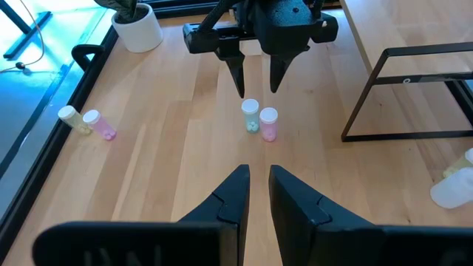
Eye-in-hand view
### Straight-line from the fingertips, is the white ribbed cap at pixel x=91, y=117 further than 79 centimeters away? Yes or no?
No.

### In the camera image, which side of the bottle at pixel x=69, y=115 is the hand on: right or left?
Right.

